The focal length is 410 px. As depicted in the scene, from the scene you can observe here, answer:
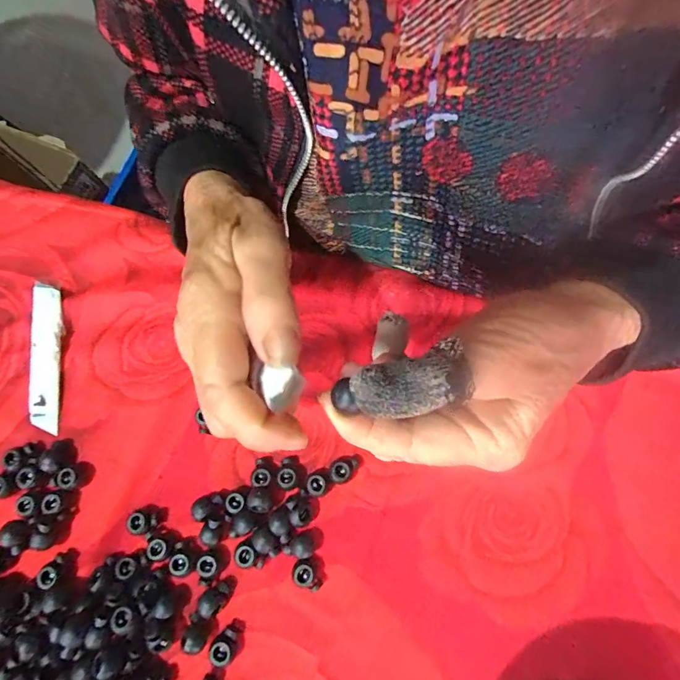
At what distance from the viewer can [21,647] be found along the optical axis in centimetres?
22.4

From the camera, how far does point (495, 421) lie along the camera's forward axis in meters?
0.169

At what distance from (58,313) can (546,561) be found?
36.0cm

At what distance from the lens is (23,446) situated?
261 mm

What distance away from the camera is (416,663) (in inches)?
9.15

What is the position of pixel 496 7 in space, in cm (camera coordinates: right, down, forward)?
(5.2, -11.2, 13.7)

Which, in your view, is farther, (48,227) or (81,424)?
(48,227)

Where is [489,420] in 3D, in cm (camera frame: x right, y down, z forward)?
(6.2, 3.3, 16.9)

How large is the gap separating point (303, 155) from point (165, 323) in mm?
150

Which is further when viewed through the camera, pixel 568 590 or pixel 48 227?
pixel 48 227

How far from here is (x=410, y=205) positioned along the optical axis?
23.5cm

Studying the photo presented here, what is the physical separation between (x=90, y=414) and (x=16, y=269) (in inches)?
5.16

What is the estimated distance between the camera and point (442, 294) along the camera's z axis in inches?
11.19

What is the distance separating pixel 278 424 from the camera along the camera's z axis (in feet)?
0.525

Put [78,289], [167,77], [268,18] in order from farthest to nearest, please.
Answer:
[78,289] → [167,77] → [268,18]

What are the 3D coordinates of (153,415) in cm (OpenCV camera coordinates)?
(-12.5, 5.1, 27.5)

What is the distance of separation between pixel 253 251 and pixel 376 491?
0.175 metres

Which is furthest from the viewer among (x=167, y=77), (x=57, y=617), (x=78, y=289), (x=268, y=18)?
(x=78, y=289)

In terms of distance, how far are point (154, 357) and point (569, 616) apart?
1.000 ft

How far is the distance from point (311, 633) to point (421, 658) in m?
0.064

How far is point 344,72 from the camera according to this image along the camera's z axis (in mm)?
170

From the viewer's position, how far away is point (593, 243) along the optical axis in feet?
0.723
